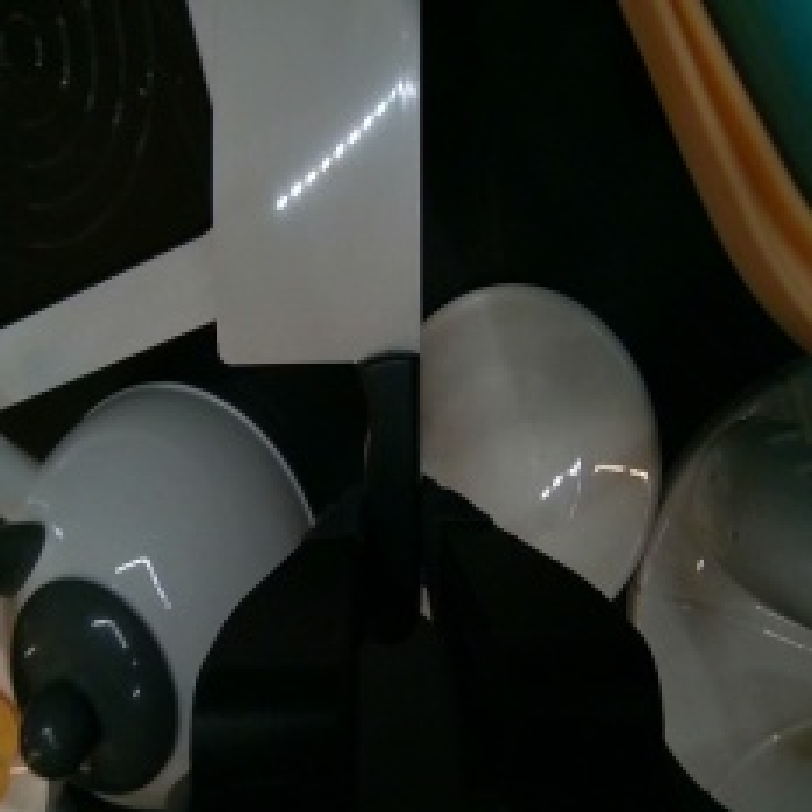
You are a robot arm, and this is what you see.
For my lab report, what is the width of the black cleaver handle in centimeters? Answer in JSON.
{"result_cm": 1.3}
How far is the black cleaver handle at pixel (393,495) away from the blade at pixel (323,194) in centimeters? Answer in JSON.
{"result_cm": 5.1}
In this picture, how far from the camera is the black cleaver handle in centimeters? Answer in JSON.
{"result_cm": 12.3}
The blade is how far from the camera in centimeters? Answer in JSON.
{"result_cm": 11.6}
